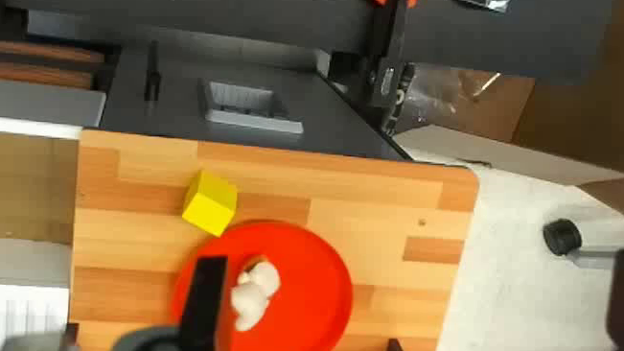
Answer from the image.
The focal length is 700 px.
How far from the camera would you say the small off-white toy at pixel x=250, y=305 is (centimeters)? Roughly 67.9 centimeters.
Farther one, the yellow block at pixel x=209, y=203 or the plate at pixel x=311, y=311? The plate.
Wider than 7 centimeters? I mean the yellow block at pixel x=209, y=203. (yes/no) No.
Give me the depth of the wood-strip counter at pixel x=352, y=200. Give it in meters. Roughly 0.703 meters.
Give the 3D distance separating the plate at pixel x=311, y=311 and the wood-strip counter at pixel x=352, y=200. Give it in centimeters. Roughly 12.6 centimeters.
